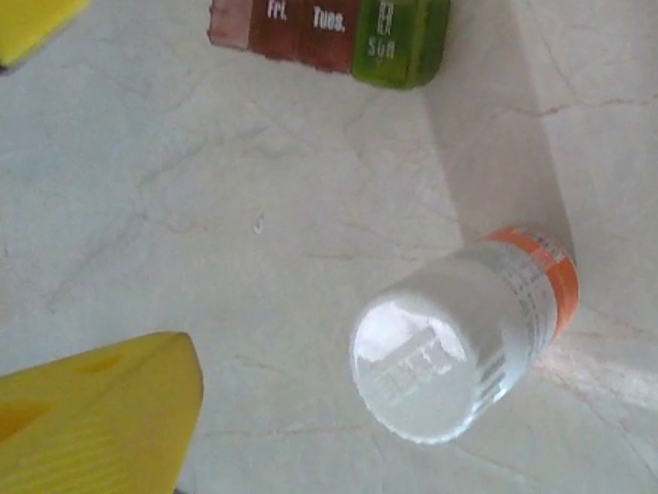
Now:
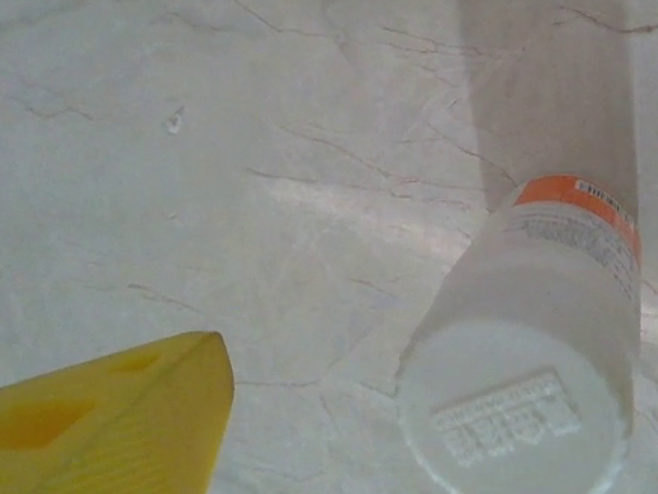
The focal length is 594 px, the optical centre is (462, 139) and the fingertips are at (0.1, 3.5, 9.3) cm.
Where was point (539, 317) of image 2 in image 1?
[423, 295]
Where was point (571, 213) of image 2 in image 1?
[493, 245]
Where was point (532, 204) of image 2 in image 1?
[472, 243]
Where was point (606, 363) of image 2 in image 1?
[462, 317]
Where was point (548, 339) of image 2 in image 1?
[426, 306]
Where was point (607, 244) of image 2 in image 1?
[509, 261]
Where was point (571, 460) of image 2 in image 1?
[451, 391]
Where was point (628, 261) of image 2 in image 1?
[531, 275]
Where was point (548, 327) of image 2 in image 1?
[427, 300]
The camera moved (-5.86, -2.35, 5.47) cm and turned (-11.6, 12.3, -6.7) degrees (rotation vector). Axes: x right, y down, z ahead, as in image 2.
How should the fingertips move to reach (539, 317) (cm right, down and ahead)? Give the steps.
Match in image 1: (423, 295)
Lens distortion: small
Corrected for the turn = (423, 295) rotated by (11.6, -12.3, 6.7) degrees = (283, 162)
Disparity in x = 283 − 539 = -256 px
Pixels from centre = 283 − 462 = -179 px
Depth = (focal length × move right − pixels from centre × move ahead) ÷ disparity = (594 × (-5.86) − (-179) × 5.47) ÷ (-256) = (-3480.84 − (-979.13)) ÷ (-256) = -2501.71 ÷ (-256) = 9.8 cm
Right of the camera = (x − centre x) × depth ÷ focal length = (539 − 462) × 9.8 ÷ 594 = 1.3 cm
Down from the camera = (y − centre y) × depth ÷ focal length = (317 − 139) × 9.8 ÷ 594 = 2.9 cm
Offset = (right, down, depth) − fingertips = (1.3, 2.9, 9.8) − (0.1, 3.5, 9.3) = (1.2, -0.6, 0.5) cm
If I closed now, would that point be between the fingertips? maybe
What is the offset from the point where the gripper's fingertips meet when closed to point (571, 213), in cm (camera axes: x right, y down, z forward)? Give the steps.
Match in image 1: (493, 245)
Lens distortion: small
Corrected for the turn = (493, 245) rotated by (11.6, -12.3, 6.7) degrees = (359, 119)
Disparity in x = 359 − 571 = -212 px
Pixels from centre = 359 − 462 = -103 px
Depth = (focal length × move right − pixels from centre × move ahead) ÷ disparity = (594 × (-5.86) − (-103) × 5.47) ÷ (-212) = (-3480.84 − (-563.41)) ÷ (-212) = -2917.43 ÷ (-212) = 13.8 cm
Right of the camera = (x − centre x) × depth ÷ focal length = (571 − 462) × 13.8 ÷ 594 = 2.5 cm
Down from the camera = (y − centre y) × depth ÷ focal length = (213 − 139) × 13.8 ÷ 594 = 1.7 cm
Offset = (right, down, depth) − fingertips = (2.5, 1.7, 13.8) − (0.1, 3.5, 9.3) = (2.4, -1.8, 4.5) cm
If I closed now, would that point be between the fingertips? no
